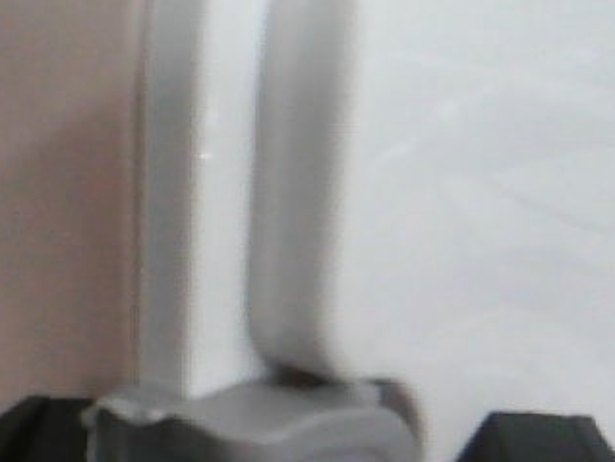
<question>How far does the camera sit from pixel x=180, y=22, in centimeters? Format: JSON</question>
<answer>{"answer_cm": 8.5}</answer>
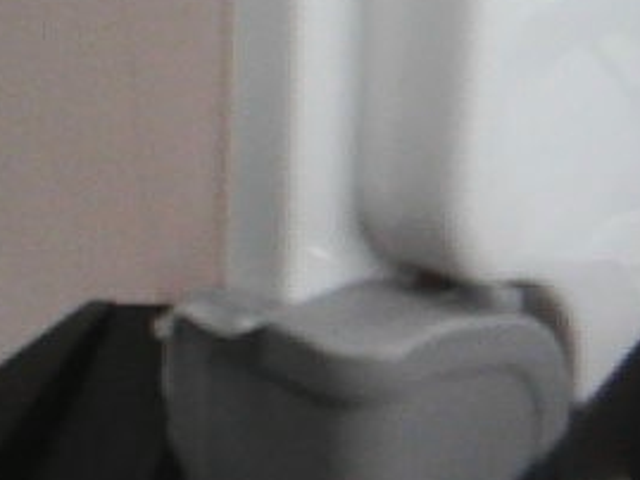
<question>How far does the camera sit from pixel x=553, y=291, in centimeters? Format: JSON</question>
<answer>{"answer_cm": 10.9}</answer>
